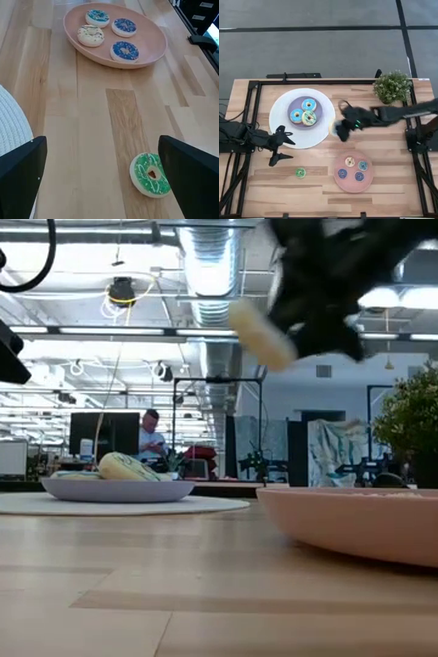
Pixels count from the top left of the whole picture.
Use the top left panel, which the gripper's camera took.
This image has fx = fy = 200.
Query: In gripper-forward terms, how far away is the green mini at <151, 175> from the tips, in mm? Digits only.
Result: 80
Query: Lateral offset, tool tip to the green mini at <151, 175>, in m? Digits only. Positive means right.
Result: 0.059
